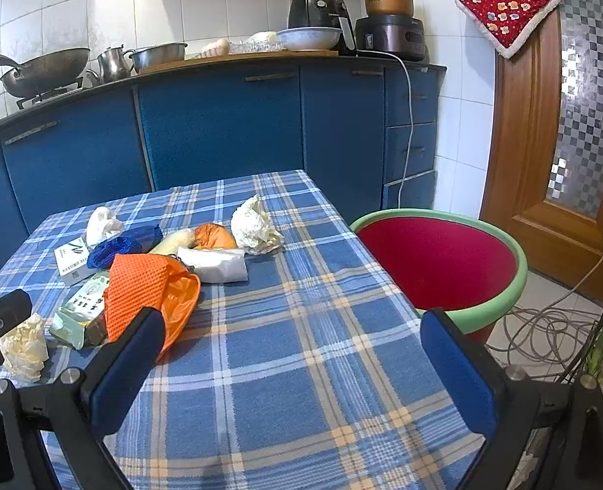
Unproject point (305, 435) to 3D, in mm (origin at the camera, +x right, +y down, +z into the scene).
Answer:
(3, 116, 157)

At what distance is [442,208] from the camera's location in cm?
141.8

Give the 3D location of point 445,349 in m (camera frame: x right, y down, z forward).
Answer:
(0.048, 0.035, 0.088)

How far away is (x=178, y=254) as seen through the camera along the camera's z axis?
0.938 feet

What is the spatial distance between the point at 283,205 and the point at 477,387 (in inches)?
15.37

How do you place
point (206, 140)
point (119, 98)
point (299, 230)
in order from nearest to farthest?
point (299, 230) → point (119, 98) → point (206, 140)

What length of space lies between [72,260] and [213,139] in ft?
1.734

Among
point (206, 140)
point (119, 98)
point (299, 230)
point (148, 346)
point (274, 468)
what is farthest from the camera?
point (206, 140)

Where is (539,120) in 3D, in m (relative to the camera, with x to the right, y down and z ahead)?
(0.893, -0.439, 0.788)

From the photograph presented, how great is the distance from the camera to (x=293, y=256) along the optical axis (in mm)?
323

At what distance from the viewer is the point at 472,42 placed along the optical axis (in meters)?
0.908

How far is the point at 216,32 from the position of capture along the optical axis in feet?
3.274

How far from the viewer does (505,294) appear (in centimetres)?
25.8

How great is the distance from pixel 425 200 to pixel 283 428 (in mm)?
1424

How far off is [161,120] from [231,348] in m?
0.632

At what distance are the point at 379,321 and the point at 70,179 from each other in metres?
0.734

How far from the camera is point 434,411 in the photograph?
0.523 ft

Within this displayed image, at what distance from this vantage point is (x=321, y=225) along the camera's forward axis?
37.9 centimetres

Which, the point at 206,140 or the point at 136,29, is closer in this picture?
the point at 206,140

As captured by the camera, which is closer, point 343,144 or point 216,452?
point 216,452

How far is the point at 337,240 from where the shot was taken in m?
0.345

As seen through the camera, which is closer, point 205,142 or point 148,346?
point 148,346

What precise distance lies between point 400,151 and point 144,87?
0.980 m
